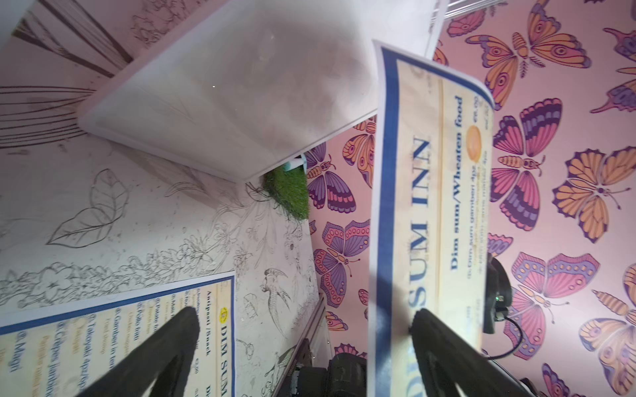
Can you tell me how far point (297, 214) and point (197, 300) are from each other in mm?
343

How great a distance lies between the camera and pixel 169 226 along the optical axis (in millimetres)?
240

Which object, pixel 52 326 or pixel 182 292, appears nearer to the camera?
pixel 52 326

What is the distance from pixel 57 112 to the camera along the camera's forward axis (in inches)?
6.54

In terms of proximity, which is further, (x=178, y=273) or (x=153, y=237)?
(x=178, y=273)

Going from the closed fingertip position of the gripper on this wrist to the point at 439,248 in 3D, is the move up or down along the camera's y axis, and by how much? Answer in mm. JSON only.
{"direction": "up", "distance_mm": 25}

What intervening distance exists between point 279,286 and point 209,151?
30.2 cm

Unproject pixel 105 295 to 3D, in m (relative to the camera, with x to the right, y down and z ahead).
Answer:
(-0.160, 0.075, 0.177)

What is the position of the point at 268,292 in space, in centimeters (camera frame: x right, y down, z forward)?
(-7.2, 16.9, 41.2)

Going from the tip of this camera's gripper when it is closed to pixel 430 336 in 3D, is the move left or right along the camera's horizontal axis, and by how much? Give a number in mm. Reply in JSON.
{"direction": "right", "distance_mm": 48}

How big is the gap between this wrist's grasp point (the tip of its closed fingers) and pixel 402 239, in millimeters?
54

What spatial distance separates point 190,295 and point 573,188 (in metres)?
0.871

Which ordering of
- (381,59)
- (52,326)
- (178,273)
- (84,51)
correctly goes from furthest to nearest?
(178,273) > (84,51) > (52,326) > (381,59)

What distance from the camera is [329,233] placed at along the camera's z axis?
73.8cm

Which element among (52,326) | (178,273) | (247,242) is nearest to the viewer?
(52,326)

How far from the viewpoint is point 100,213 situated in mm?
182

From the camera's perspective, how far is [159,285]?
22.0cm

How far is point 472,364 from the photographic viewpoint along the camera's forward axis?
6.9 cm

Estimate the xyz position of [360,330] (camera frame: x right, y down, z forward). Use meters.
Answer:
(0.168, 0.404, 0.710)

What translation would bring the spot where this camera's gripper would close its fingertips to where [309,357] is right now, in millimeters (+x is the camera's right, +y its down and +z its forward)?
(4, 310, 434)

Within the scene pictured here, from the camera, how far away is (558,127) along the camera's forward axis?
1.877ft

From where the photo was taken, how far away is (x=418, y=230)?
10.6 centimetres

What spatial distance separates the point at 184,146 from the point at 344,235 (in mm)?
572

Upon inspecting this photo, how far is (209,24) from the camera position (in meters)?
0.142

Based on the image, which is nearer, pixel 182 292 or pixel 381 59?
pixel 381 59

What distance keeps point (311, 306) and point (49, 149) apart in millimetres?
600

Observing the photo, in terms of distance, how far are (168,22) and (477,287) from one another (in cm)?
40.3
